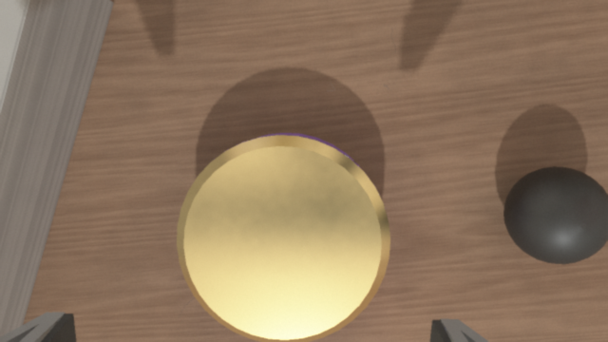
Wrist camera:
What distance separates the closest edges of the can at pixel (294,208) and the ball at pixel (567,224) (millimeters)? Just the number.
50
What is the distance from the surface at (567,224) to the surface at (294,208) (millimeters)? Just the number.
102
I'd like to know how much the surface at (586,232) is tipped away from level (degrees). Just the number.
9
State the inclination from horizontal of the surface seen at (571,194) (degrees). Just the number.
36
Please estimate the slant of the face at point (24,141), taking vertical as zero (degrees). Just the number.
0
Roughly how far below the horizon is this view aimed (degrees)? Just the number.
83
